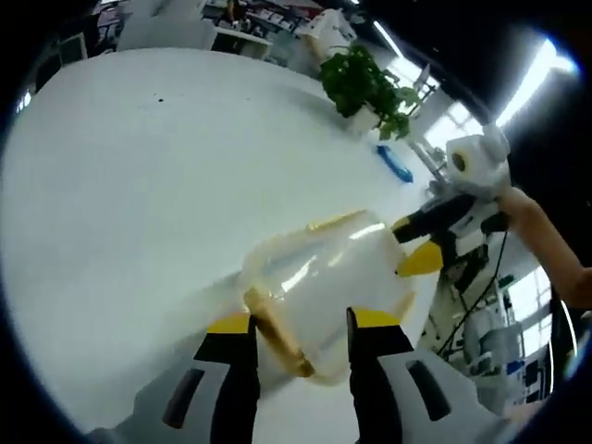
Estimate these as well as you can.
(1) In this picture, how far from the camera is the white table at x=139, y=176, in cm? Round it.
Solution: approx. 16 cm
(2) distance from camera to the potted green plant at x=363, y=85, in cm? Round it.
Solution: approx. 46 cm
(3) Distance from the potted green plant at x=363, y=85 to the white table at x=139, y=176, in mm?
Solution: approx. 591 mm
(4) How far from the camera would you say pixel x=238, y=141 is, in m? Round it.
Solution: approx. 0.28 m
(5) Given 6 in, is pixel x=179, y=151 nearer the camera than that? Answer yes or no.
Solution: no
